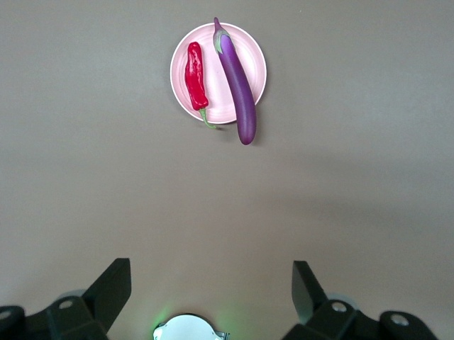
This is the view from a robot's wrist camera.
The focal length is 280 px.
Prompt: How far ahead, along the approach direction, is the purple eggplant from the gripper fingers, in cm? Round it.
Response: 38 cm.

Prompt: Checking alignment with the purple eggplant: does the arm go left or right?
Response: Right.

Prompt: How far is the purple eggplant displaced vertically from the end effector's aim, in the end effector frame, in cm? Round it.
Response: 19 cm up.

